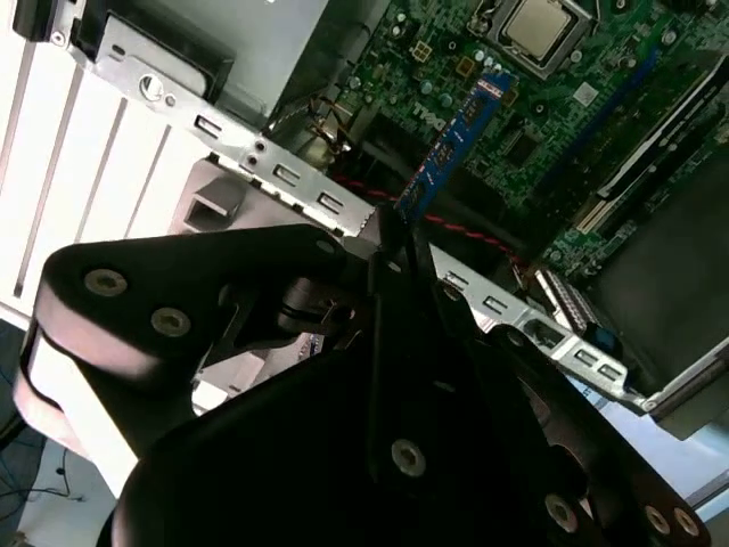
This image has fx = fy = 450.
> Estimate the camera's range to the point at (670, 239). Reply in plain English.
The point at (670, 239) is at a depth of 0.309 m.
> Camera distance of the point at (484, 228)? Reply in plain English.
The point at (484, 228) appears at a camera distance of 0.205 m.
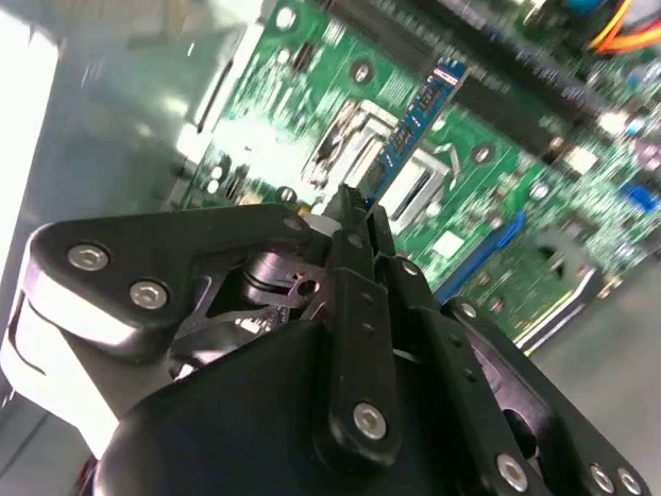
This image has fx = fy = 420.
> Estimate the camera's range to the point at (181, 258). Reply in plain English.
The point at (181, 258) is at a depth of 0.084 m.
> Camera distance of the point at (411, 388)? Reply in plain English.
The point at (411, 388) appears at a camera distance of 0.087 m.
